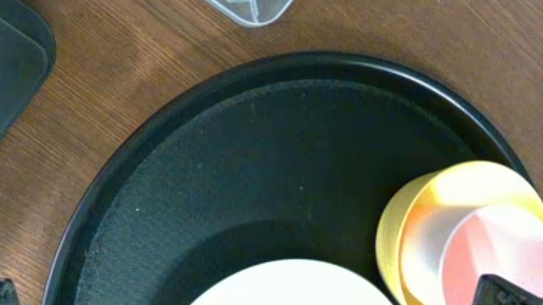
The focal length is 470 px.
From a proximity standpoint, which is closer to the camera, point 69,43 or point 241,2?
point 69,43

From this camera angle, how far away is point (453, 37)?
361 millimetres

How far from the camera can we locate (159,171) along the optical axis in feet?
0.950

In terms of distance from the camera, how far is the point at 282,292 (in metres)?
0.306

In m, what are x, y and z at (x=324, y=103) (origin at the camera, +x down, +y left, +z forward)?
(-0.034, -0.036, 0.323)

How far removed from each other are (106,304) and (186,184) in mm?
87

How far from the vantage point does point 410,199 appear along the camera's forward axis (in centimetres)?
29.6

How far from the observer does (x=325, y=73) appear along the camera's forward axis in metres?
0.316

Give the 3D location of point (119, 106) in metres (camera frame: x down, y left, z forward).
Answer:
(-0.029, 0.095, 0.285)

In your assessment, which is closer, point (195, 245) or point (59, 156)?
point (59, 156)

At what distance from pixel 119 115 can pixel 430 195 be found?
0.649 ft

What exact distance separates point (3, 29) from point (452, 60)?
1.020 ft

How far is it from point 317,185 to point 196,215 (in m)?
0.085

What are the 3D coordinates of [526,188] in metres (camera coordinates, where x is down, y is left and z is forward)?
(0.023, -0.162, 0.303)

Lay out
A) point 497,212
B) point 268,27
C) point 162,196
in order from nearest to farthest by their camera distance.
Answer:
point 497,212, point 162,196, point 268,27

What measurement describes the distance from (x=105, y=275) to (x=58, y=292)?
29 millimetres

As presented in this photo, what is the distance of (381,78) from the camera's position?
1.063 feet

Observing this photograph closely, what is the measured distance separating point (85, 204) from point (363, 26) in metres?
0.224

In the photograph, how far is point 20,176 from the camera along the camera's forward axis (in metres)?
0.267

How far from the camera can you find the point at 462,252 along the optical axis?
252 mm

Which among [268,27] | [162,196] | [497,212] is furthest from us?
[268,27]

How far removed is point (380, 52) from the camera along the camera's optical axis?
34.1 centimetres
